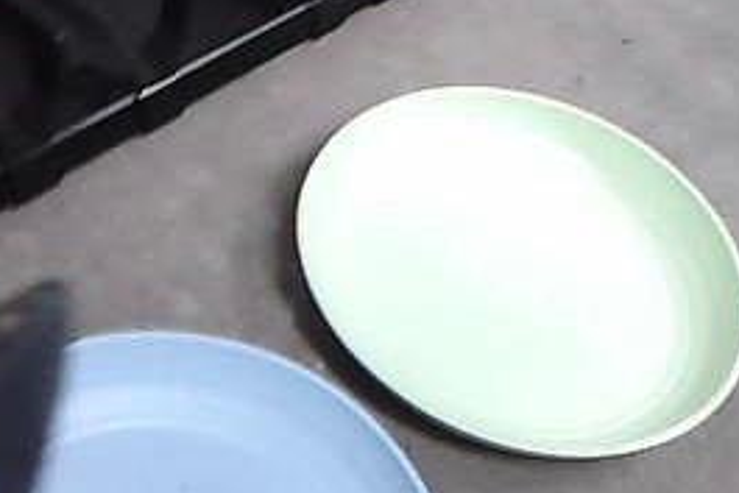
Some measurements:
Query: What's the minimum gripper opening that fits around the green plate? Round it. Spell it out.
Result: Twenty centimetres
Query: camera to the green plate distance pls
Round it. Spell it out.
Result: Fifty-six centimetres
